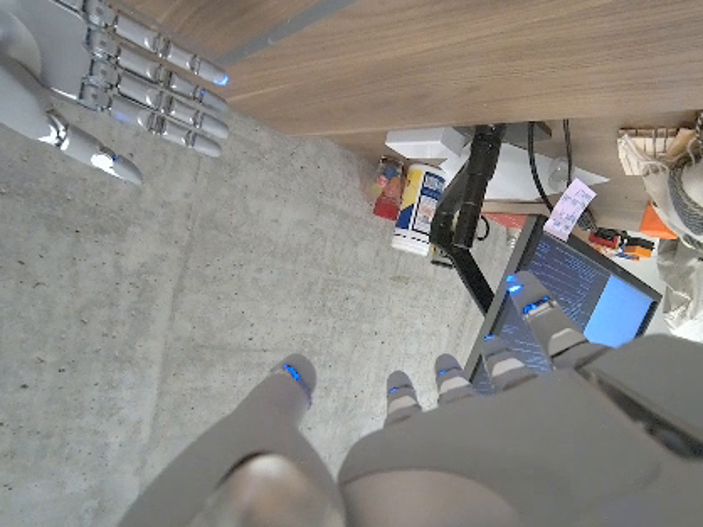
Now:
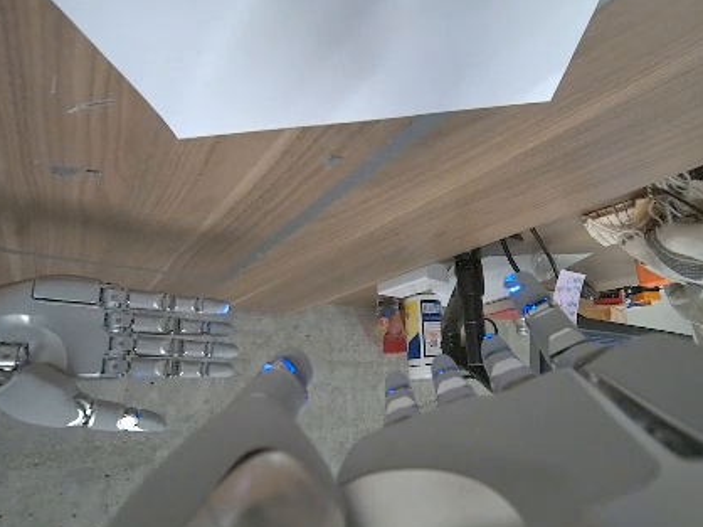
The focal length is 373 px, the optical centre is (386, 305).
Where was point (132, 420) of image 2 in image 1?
[107, 160]
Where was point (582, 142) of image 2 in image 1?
[663, 18]
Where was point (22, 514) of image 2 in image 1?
out of view
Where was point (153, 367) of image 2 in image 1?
[136, 115]
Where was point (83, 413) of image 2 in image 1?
[56, 133]
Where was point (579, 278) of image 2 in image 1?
[588, 194]
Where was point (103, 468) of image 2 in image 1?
[73, 223]
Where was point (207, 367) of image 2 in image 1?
[194, 138]
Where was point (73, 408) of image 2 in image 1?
[45, 122]
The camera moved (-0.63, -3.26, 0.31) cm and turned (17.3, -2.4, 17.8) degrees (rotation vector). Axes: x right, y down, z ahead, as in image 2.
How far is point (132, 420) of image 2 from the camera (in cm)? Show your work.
Same point in image 1: (107, 160)
Lens distortion: small, but non-square pixels can throw off triangulation
Depth ~ 35.3 cm
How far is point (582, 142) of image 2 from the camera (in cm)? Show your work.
Same point in image 1: (663, 18)
Lens distortion: small, but non-square pixels can throw off triangulation
Depth ~ 31.7 cm
